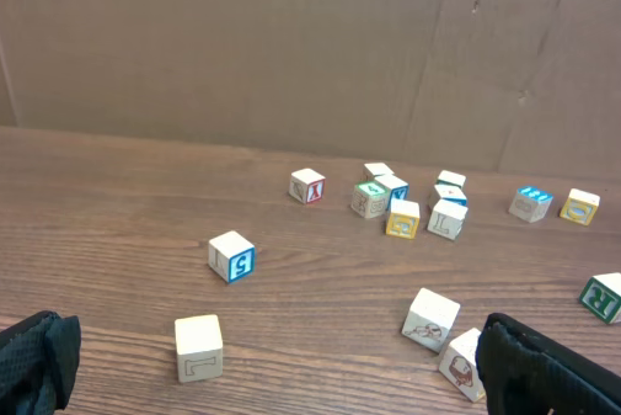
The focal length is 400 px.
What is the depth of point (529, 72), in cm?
54.5
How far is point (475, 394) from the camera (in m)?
0.266
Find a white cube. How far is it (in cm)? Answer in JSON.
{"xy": [449, 213], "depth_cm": 43.2}
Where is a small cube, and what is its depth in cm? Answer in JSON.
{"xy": [432, 314], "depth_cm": 29.8}
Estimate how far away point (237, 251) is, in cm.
35.0
